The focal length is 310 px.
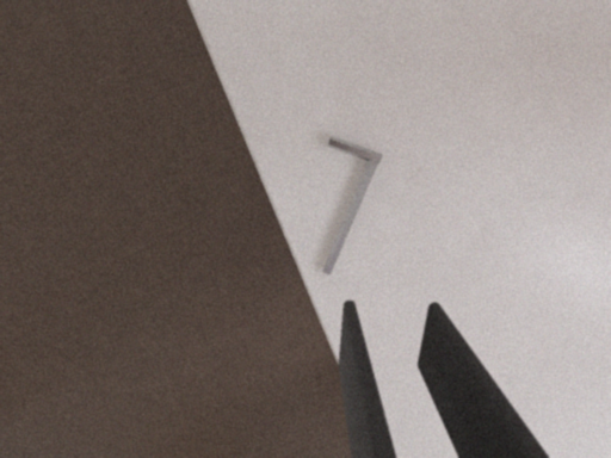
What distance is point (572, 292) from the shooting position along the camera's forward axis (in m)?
0.230

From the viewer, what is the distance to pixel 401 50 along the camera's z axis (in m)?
0.168

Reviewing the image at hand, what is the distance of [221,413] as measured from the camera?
1.160 metres

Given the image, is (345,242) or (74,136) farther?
(74,136)

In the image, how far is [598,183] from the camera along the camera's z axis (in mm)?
199

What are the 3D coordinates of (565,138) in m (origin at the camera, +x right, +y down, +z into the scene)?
(0.157, -0.054, 0.188)

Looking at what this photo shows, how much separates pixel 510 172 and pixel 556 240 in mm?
65

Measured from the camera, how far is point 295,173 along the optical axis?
0.628 ft

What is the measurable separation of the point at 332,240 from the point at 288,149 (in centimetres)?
6.6

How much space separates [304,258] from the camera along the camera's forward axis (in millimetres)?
214

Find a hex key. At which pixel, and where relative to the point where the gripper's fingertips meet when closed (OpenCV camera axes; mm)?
(357, 196), offset (11, -48, 110)

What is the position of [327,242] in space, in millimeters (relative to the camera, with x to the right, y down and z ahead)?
(15, 9, 210)

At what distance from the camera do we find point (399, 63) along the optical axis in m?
0.170

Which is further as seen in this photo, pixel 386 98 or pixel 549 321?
pixel 549 321

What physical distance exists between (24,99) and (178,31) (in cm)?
41.2

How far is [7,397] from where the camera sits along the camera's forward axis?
1.104 m

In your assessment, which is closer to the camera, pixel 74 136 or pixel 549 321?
pixel 549 321

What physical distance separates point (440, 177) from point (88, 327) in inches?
46.22
